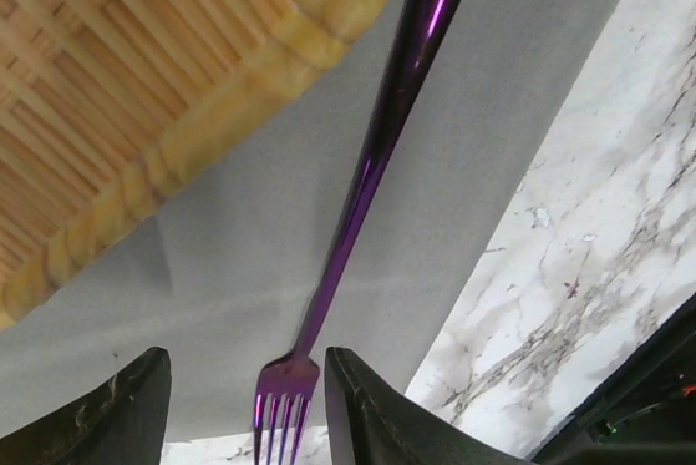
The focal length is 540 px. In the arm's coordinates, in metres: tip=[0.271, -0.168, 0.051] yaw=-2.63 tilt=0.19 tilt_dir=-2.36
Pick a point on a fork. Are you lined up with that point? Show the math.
Fork: pixel (288, 378)
Where the gripper would land: (236, 287)
Offset right in the picture: about 0.018 m
Offset up in the picture: about -0.055 m
Picture right, in the arm's axes = (cos(yaw), sin(yaw)) = (cos(-2.63), sin(-2.63)) = (-0.872, -0.490)
Picture up, in the arm's axes = (-sin(yaw), cos(yaw)) = (0.490, -0.872)
Move = offset right * picture right + offset up * picture up = 0.018 * (-0.872, -0.490) + (-0.055) * (0.490, -0.872) = (-0.043, 0.039) m
New position = tip + move = (0.271, -0.168) + (-0.043, 0.039) = (0.228, -0.129) m
Length of the move = sqrt((-0.043)^2 + 0.039^2) = 0.058 m
Lined up (within 0.02 m)? 0.058 >= 0.02, so no
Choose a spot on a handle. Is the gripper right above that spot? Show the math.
Handle: pixel (409, 67)
Where the gripper would land: (236, 287)
Offset right in the picture: about 0.042 m
Offset up in the picture: about 0.068 m
Picture right, in the arm's axes = (cos(yaw), sin(yaw)) = (cos(-2.63), sin(-2.63)) = (-0.872, -0.490)
Picture up, in the arm's axes = (-sin(yaw), cos(yaw)) = (0.490, -0.872)
Move = offset right * picture right + offset up * picture up = 0.042 * (-0.872, -0.490) + 0.068 * (0.490, -0.872) = (-0.003, -0.080) m
New position = tip + move = (0.271, -0.168) + (-0.003, -0.080) = (0.268, -0.248) m
Length of the move = sqrt((-0.003)^2 + (-0.080)^2) = 0.080 m
Lined up (within 0.02 m)? 0.080 >= 0.02, so no
